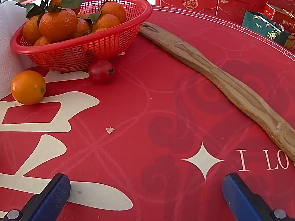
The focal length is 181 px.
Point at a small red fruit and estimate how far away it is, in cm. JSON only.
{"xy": [101, 71], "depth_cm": 15.7}
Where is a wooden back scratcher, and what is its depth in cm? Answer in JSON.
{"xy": [253, 111], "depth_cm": 14.0}
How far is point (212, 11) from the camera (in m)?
1.03
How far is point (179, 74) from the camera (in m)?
0.18
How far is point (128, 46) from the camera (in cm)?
19.0
